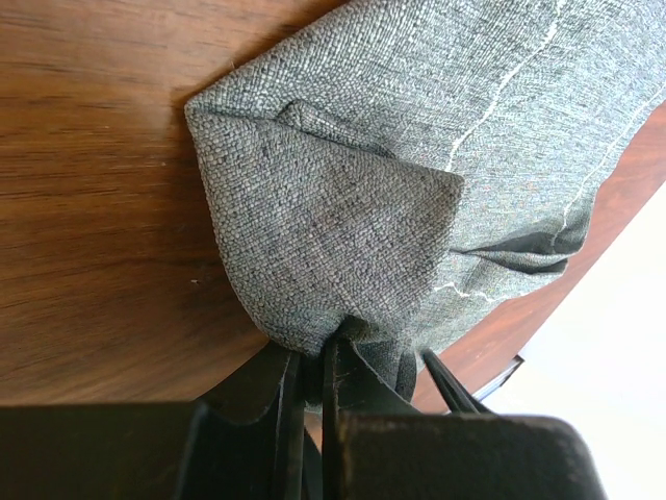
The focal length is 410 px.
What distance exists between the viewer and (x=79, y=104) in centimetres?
6.9

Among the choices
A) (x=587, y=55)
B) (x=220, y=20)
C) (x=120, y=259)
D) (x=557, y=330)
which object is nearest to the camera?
(x=220, y=20)

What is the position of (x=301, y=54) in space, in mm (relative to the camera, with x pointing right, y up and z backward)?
(-8, 42, -85)

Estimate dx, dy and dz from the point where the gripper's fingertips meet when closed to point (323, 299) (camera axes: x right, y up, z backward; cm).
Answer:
(0.4, 1.2, 4.0)

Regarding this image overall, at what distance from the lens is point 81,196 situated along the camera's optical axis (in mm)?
79

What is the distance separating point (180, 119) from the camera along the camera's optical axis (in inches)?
3.19

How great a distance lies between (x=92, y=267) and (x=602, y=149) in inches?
10.70

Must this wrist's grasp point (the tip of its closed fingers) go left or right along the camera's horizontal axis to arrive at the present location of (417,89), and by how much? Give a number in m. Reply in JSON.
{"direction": "right", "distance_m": 0.030}

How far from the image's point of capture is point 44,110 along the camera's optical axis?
0.217 ft

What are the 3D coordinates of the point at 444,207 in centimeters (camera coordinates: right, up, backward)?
(2.7, 1.2, -10.5)

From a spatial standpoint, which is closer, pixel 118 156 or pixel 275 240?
pixel 118 156

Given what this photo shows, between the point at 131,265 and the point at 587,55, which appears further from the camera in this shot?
the point at 587,55

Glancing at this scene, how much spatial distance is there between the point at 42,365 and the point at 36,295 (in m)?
0.024

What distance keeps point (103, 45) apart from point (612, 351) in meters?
0.728

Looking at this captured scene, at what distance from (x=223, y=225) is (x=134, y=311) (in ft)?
0.119

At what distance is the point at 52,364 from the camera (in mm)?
101

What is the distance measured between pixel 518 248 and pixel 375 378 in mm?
192

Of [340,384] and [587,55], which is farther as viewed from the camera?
[587,55]

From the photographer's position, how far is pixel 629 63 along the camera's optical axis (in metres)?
0.192

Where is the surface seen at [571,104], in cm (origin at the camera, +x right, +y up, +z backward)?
(10.6, 6.8, -18.4)

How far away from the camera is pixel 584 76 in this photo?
173 mm

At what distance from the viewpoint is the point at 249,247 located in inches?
3.91

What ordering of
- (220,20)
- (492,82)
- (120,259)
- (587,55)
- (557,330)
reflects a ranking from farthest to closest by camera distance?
(557,330) > (587,55) > (492,82) > (120,259) > (220,20)

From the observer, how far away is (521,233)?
243 mm

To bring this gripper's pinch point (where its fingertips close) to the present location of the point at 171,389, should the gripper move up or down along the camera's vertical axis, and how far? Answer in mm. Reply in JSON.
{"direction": "down", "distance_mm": 22}

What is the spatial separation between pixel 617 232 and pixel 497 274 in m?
0.389

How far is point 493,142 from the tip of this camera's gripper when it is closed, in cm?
9.9
